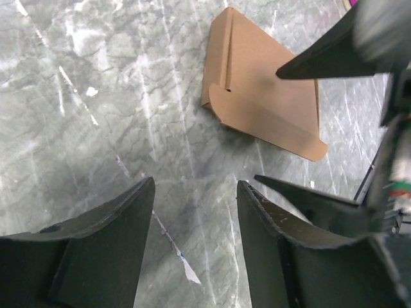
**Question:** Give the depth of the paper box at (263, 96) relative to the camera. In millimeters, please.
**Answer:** Depth: 208 mm.

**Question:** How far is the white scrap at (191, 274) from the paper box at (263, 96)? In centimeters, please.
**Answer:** About 14.9 cm, straight-line.

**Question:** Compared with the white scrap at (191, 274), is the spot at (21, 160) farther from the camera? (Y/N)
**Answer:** N.

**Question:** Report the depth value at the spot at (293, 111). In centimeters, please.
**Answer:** Its depth is about 23.2 cm.

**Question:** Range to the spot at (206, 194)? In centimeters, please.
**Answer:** Its depth is about 19.7 cm.

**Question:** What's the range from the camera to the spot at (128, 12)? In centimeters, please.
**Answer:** 18.0 cm from the camera.

